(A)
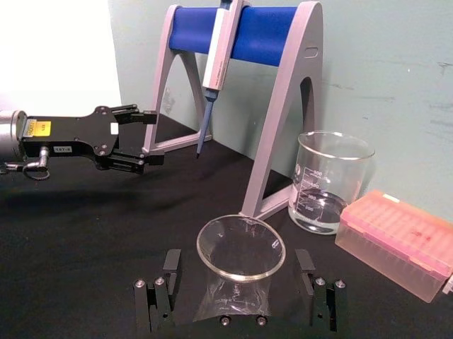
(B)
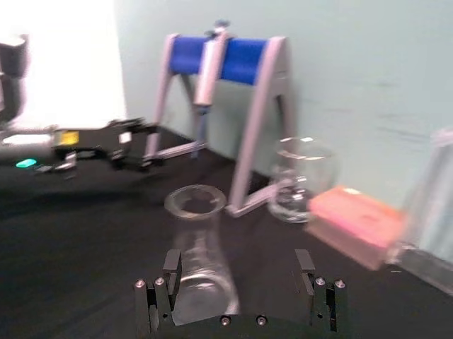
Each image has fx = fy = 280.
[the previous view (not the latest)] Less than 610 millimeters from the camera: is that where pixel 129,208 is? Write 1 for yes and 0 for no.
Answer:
1
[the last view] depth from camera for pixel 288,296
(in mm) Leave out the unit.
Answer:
324
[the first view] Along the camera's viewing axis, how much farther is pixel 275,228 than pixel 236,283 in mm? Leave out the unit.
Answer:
251
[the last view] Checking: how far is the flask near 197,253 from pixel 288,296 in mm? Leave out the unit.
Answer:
152
